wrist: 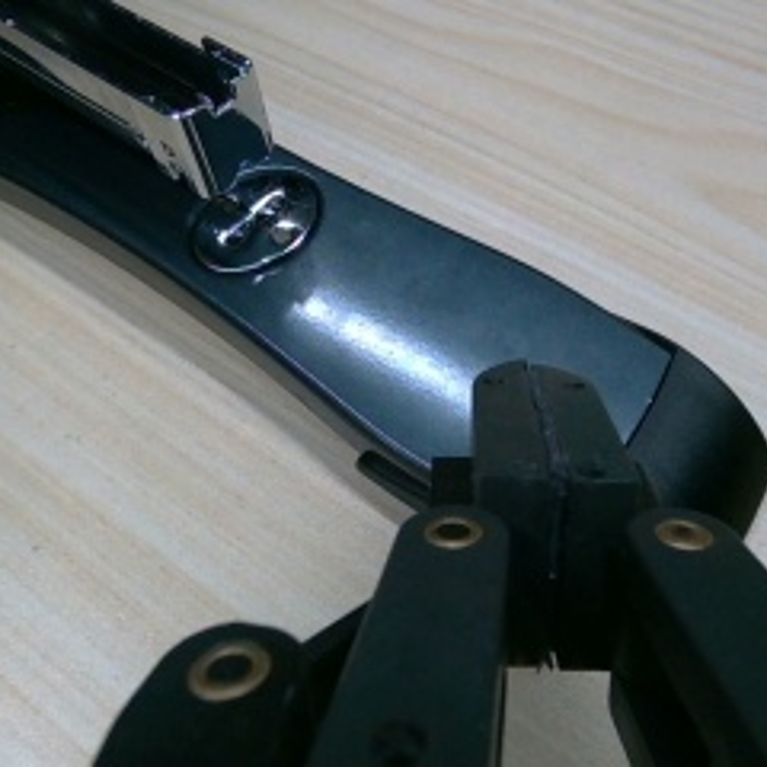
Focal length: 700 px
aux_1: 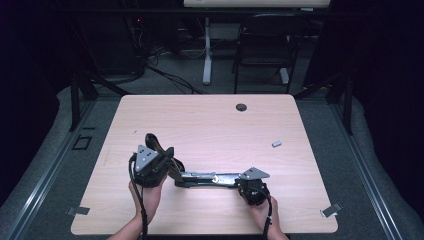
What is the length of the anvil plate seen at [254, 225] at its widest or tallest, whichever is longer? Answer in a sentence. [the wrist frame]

Physically, the anvil plate seen at [254, 225] is about 3 centimetres in length.

